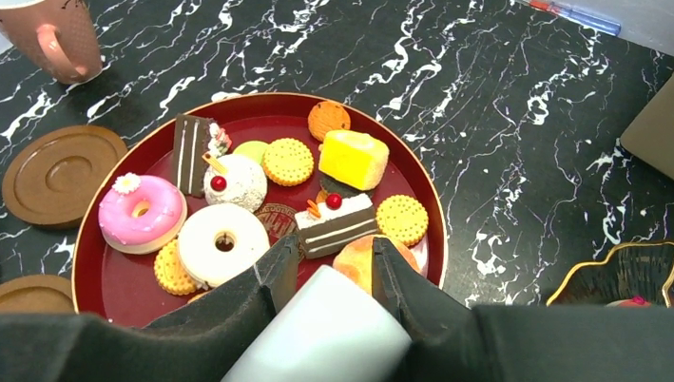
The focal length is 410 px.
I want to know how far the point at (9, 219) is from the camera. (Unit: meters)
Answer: 0.376 meters
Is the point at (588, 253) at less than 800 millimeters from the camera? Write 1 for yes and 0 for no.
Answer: 1
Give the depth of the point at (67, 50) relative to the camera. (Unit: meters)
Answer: 0.415 meters
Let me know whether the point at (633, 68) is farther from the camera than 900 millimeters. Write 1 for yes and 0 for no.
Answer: 0
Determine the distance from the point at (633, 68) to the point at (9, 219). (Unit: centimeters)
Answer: 68.5 centimeters
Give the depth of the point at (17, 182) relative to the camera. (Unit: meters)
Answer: 0.385 meters
